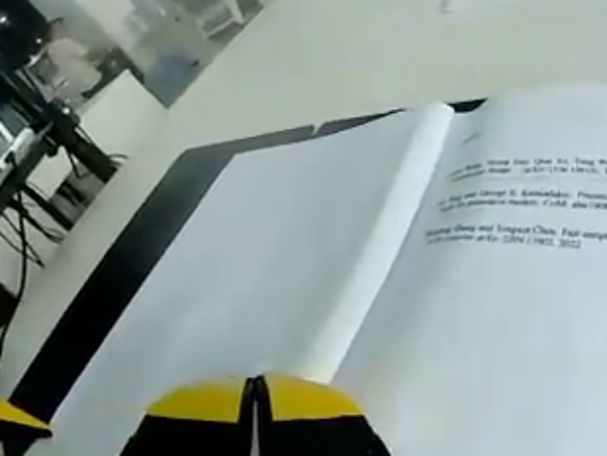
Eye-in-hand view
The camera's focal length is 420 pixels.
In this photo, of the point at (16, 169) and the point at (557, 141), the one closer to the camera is the point at (557, 141).
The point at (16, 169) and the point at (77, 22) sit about 4239mm from each other.
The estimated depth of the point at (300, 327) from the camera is 148mm.
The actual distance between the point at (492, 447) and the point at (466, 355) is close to 27mm.
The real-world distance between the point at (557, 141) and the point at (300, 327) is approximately 113mm.
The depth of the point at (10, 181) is 417mm.
